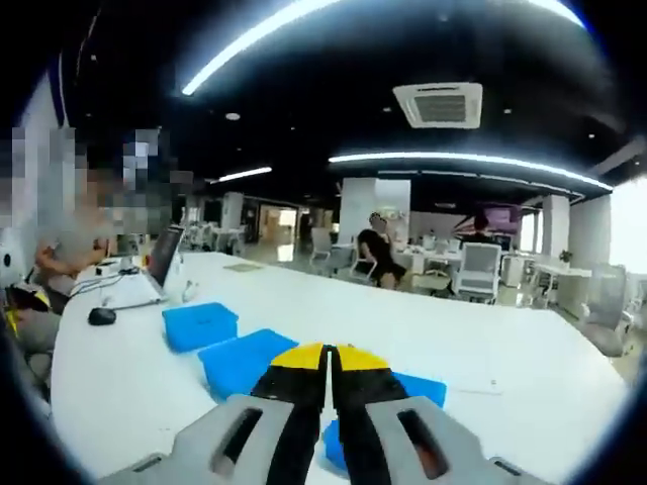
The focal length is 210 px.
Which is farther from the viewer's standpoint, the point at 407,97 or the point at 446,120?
the point at 446,120

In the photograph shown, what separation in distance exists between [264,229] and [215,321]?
427.9cm

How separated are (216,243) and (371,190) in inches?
148.02

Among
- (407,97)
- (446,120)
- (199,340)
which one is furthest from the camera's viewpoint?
(446,120)

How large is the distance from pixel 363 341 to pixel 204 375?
0.372 metres

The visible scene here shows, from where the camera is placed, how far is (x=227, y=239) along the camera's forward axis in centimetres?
468.5

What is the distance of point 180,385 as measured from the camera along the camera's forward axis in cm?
23.0

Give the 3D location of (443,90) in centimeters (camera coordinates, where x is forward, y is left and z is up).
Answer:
(136.3, -105.8, 141.7)

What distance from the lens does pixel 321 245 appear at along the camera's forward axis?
3.287 metres

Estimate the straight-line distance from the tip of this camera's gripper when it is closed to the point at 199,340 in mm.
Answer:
384

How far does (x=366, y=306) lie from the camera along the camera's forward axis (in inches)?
29.60

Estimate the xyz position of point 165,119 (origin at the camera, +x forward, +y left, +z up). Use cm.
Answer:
(210.2, 244.6, 189.1)

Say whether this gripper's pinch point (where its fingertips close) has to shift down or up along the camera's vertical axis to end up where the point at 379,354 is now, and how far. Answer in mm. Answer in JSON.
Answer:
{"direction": "down", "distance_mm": 192}

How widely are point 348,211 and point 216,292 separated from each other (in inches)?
147.07

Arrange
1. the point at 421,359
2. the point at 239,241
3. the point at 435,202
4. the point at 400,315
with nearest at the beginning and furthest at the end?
the point at 421,359 → the point at 400,315 → the point at 435,202 → the point at 239,241

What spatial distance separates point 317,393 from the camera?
0.207ft

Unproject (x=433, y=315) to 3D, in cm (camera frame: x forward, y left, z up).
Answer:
(67.1, -37.7, -25.3)

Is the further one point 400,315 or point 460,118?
point 460,118

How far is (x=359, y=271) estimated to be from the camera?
9.323 ft

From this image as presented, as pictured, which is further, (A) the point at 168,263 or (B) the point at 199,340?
(A) the point at 168,263

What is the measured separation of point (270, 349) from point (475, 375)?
434 millimetres

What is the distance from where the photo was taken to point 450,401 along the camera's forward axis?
0.811 feet

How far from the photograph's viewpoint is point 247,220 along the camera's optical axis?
4598mm

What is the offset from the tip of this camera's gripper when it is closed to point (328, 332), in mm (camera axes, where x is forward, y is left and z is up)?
(398, 10, -174)

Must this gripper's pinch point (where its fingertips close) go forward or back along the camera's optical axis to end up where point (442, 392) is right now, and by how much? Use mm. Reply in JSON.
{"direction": "forward", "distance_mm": 96}

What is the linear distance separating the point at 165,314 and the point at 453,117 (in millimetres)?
2666

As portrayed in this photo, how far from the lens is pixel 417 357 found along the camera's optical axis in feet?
1.353
